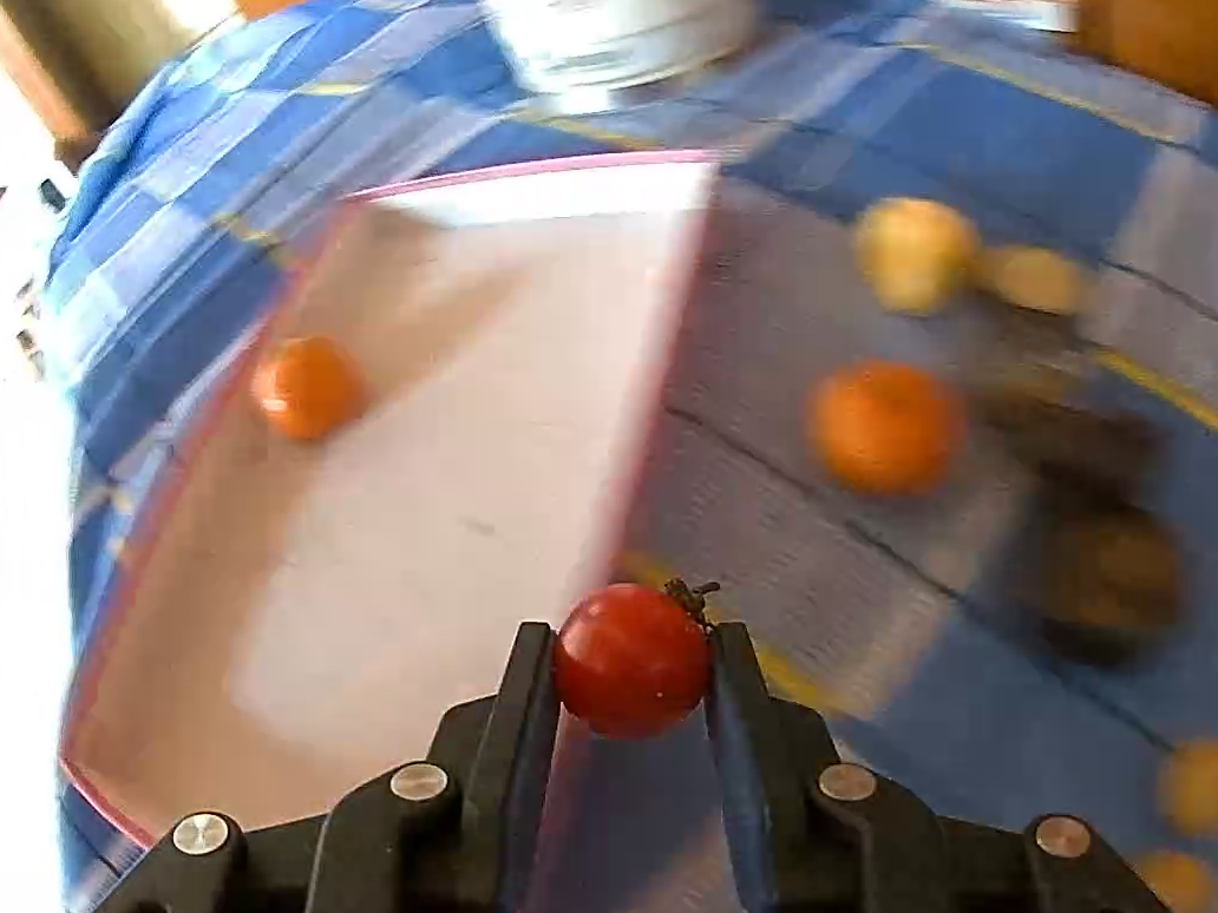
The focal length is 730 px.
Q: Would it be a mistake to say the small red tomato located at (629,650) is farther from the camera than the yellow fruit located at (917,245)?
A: yes
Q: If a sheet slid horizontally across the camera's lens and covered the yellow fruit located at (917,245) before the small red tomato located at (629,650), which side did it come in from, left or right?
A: right
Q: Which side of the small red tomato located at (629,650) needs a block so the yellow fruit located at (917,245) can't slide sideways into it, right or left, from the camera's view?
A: right
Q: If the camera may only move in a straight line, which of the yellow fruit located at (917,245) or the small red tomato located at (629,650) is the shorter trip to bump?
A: the small red tomato
